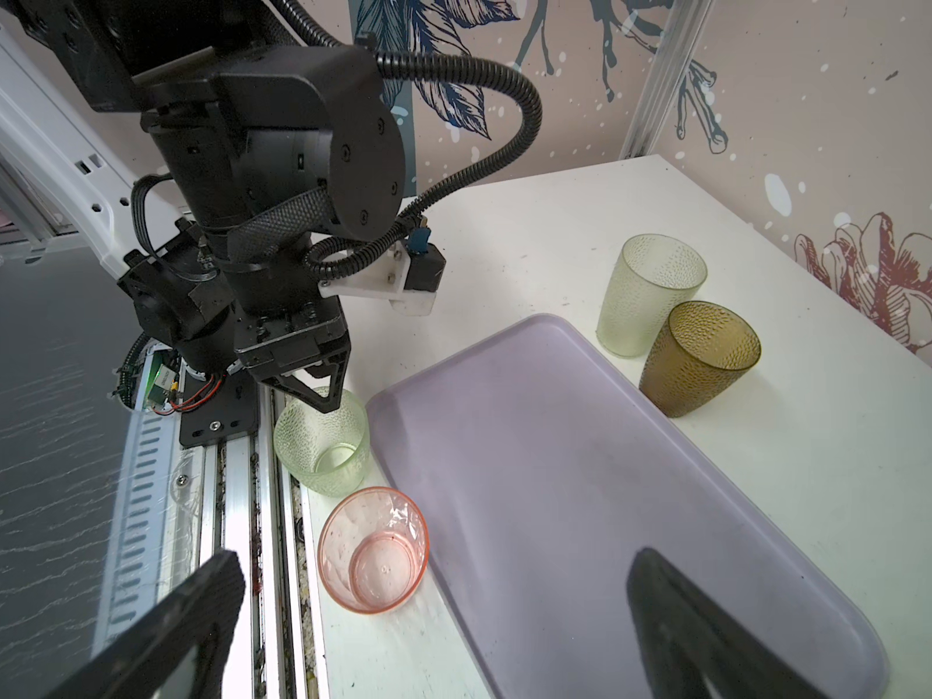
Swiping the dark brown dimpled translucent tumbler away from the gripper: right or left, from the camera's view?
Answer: right
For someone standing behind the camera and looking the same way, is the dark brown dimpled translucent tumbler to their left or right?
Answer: right
